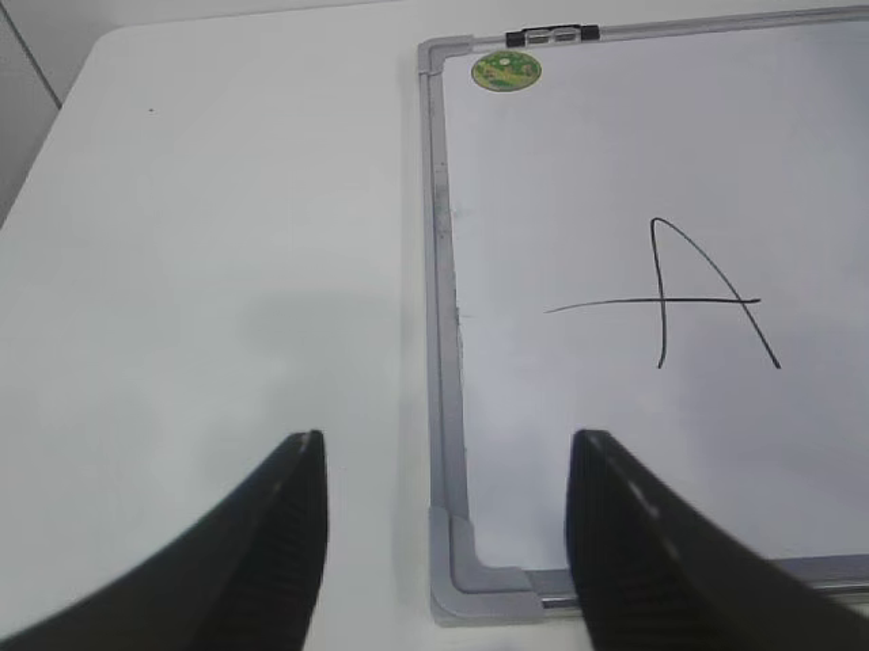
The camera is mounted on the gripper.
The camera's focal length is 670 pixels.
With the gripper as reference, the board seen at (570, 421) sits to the right.
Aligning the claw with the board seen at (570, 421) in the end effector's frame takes 64 millimeters right and 102 millimeters down.
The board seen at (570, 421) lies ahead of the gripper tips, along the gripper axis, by 189 millimeters.
